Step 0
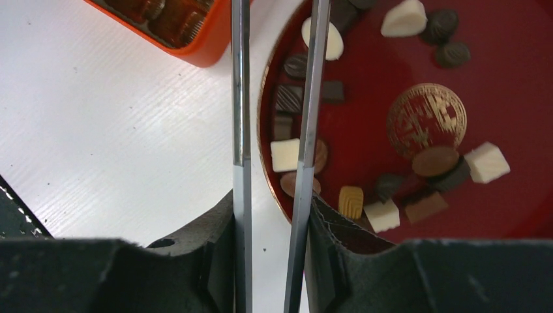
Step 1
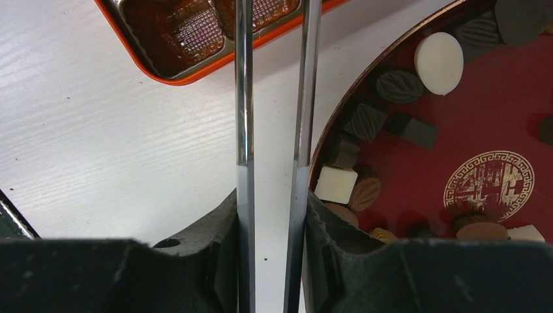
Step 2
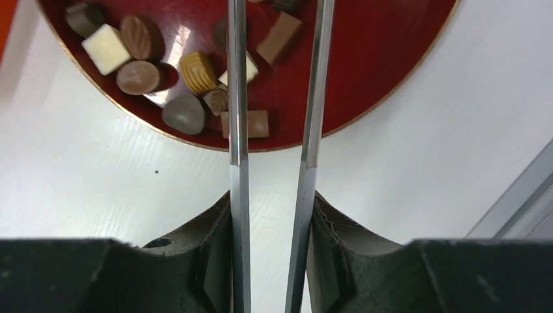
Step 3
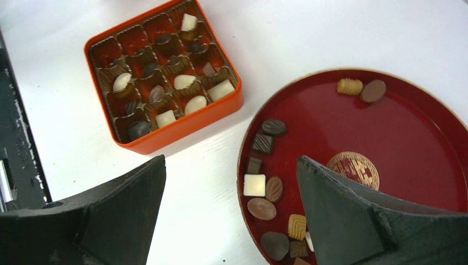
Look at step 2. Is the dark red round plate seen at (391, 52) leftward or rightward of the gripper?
Right
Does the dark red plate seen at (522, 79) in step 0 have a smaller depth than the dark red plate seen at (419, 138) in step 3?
Yes
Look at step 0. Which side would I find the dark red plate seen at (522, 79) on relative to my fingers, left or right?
Right
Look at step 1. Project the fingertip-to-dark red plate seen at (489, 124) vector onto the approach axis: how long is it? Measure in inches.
2.7 inches
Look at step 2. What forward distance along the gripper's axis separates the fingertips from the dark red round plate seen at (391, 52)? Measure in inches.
4.4 inches
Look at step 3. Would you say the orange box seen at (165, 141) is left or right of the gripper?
Left
